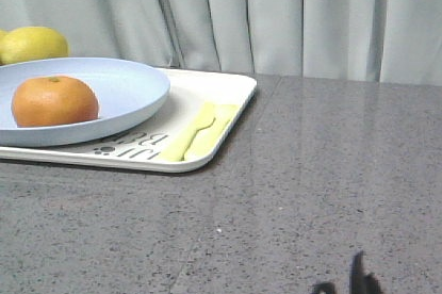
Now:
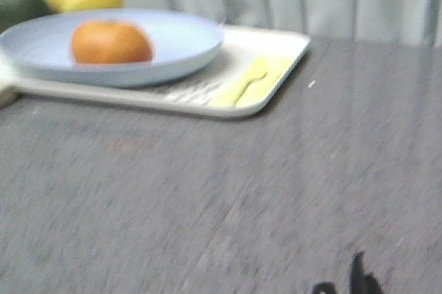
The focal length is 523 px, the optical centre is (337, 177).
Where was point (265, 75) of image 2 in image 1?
[213, 122]
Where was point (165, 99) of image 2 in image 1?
[111, 155]
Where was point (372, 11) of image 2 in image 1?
[317, 49]
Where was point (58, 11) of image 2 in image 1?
[1, 61]
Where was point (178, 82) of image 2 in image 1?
[124, 135]
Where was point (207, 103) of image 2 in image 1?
[154, 157]
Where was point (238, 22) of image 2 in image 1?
[184, 64]
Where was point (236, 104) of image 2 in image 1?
[185, 157]
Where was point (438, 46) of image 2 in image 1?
[382, 82]
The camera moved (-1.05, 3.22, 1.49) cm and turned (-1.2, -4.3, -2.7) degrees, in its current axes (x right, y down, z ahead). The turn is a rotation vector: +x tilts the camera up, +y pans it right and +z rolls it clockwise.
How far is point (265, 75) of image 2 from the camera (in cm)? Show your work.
In image 1: (213, 122)
Lens distortion: small
With the camera's turn undone = (213, 122) rotated by (1.2, 4.3, 2.7) degrees = (256, 107)
Shift in y = 107 - 75 = 32 px
Pixels from centre = 107 - 177 = -70 px
Depth = (focal length · move down - pixels from centre · move ahead) / shift = (523 · 3.22 - (-70) · 1.49) / 32 = (1684.06 - (-104.3)) / 32 = 1788.36 / 32 = 55.9 cm
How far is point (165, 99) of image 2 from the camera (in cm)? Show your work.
In image 1: (111, 155)
Lens distortion: small
With the camera's turn undone = (111, 155) rotated by (1.2, 4.3, 2.7) degrees = (157, 135)
Shift in y = 135 - 99 = 36 px
Pixels from centre = 135 - 177 = -42 px
Depth = (focal length · move down - pixels from centre · move ahead) / shift = (523 · 3.22 - (-42) · 1.49) / 36 = (1684.06 - (-62.58)) / 36 = 1746.64 / 36 = 48.5 cm
